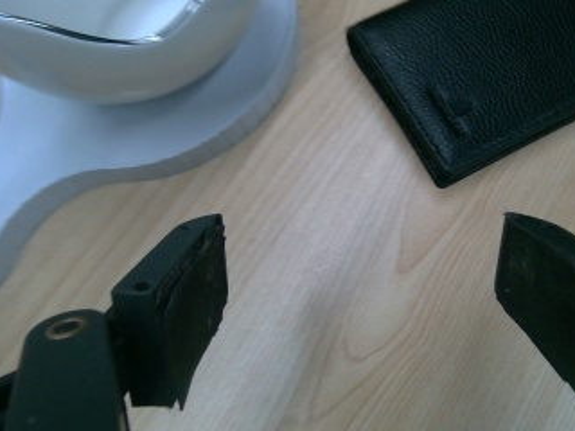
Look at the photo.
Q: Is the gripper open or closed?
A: Open
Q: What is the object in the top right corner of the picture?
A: A black leather wallet or case
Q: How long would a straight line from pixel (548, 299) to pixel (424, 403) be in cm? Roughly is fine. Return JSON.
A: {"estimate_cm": 9}
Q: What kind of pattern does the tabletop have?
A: Light wood grain
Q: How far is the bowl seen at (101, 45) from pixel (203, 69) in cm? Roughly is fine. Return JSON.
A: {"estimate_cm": 4}
